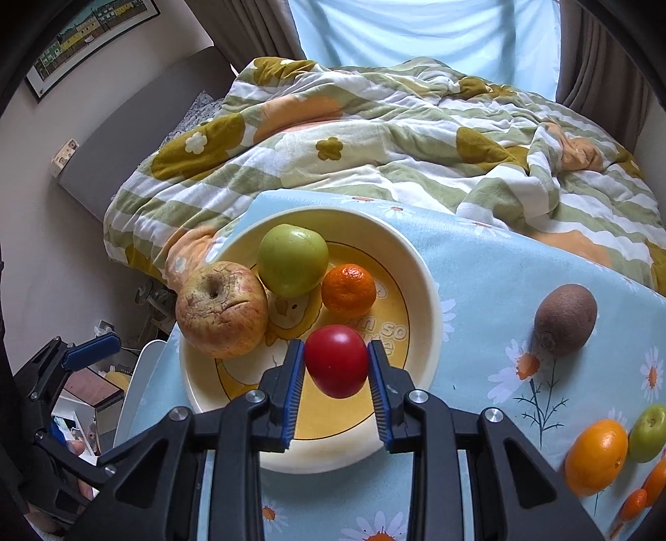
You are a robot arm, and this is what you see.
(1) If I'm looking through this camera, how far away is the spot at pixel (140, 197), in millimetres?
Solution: About 616 millimetres.
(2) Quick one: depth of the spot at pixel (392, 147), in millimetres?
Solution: About 520 millimetres.
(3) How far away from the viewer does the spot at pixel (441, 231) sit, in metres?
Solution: About 0.21 metres.
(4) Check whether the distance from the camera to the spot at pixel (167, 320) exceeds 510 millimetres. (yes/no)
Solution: Yes.
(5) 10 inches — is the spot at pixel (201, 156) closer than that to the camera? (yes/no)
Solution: No.
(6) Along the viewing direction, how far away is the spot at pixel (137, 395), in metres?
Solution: About 0.18 metres.
